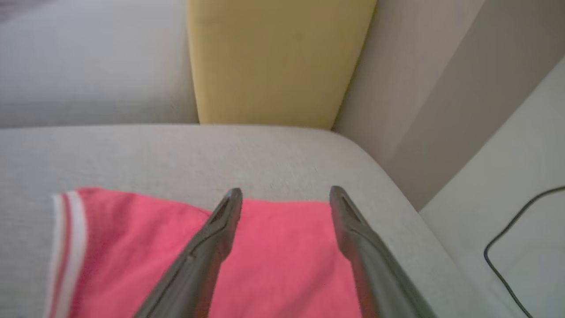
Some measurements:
Am I right that pixel x=353, y=160 is closer to the camera than pixel x=359, y=201, or not?

No

Is pixel x=108, y=183 less than 8.9 cm out from the lens?

No

Can you tell if pixel x=336, y=139 is more than 30 cm away from the camera?

Yes

